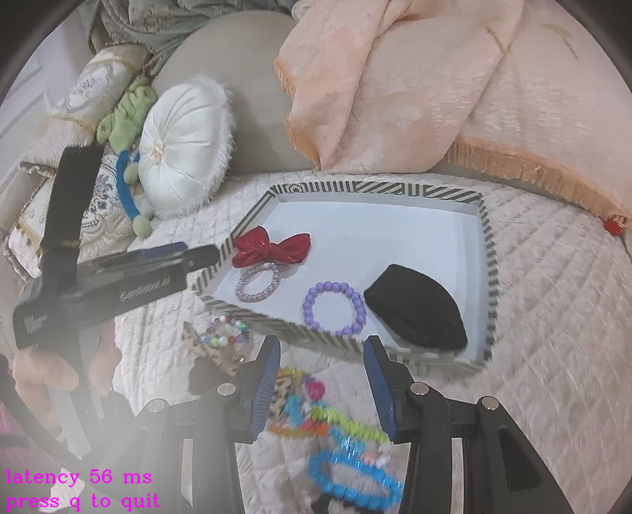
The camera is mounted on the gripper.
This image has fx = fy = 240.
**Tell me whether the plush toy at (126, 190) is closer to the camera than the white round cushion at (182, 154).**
Nope

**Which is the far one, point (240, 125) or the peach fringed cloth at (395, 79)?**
Point (240, 125)

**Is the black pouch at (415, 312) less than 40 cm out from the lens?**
Yep

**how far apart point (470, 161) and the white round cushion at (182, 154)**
~57.2 cm

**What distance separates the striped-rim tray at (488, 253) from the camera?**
~20.8 cm

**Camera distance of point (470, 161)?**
~29.9 cm

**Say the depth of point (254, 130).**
~49.8 cm

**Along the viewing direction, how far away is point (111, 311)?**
~9.0 cm

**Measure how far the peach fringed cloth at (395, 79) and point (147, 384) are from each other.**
~57.4 cm

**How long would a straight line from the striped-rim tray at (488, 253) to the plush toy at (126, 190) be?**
~86.9 cm

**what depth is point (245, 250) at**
~31.4 cm

